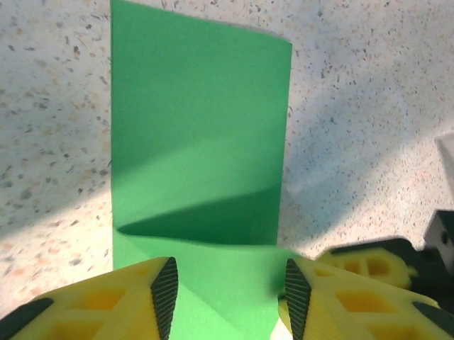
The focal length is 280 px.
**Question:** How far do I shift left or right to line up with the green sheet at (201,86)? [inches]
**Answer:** left 0.6 inches

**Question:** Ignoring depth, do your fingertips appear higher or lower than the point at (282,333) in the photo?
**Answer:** higher

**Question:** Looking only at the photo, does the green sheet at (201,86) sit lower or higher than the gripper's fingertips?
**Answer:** higher

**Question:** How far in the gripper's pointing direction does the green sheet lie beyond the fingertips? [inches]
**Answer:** 2.9 inches

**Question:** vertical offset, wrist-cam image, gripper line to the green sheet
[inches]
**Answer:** up 1.9 inches

